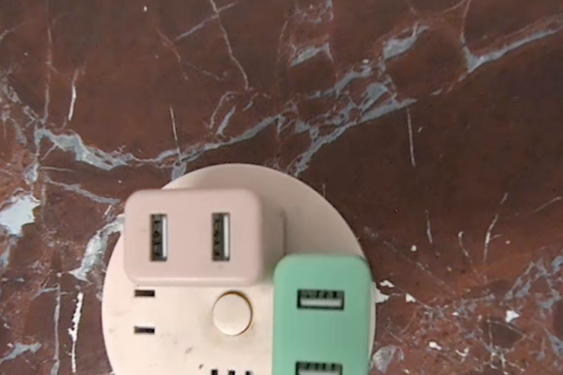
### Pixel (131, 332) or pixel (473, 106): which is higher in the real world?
It's pixel (131, 332).

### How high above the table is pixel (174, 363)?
Its height is 0.03 metres.

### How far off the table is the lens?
The camera is at 0.22 metres.

